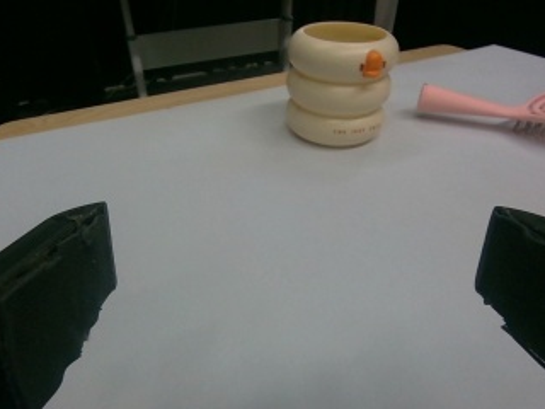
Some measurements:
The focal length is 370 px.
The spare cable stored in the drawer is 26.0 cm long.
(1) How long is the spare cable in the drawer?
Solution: 26.0 cm
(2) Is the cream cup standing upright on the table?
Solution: Yes, it is upright.
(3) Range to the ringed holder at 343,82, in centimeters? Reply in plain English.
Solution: From the viewpoint of this photo, the ringed holder at 343,82 is 33.0 cm away.
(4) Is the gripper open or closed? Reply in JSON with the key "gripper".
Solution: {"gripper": "open"}
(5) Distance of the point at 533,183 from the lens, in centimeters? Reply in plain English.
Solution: The camera is separated from the point at 533,183 by 33.3 cm.
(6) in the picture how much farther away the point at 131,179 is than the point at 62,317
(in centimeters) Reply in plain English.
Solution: Measured from the camera, the point at 131,179 sits behind the point at 62,317 by 25.4 cm.
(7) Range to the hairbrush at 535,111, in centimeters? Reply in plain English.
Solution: The camera is separated from the hairbrush at 535,111 by 38.9 cm.
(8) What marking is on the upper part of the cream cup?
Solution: An orange duck-bill shape
